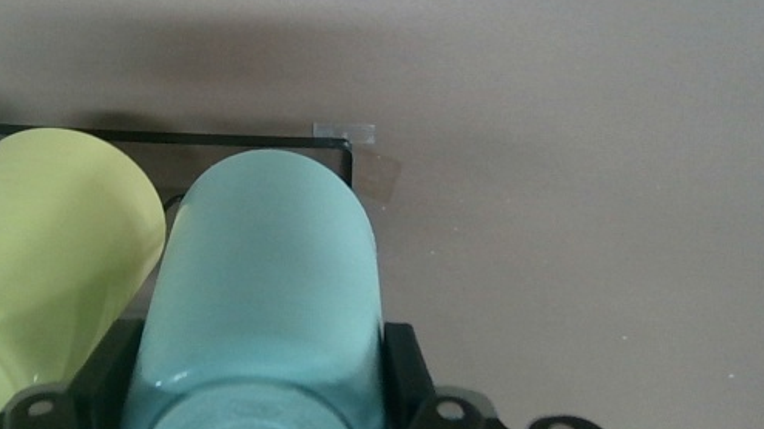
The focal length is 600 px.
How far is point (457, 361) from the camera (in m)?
0.33
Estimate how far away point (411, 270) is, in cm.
31.8
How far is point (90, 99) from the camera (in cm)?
29.3
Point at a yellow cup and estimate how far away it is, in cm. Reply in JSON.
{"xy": [0, 280], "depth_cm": 15.6}
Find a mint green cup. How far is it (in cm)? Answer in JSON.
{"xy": [256, 332], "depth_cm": 11.8}
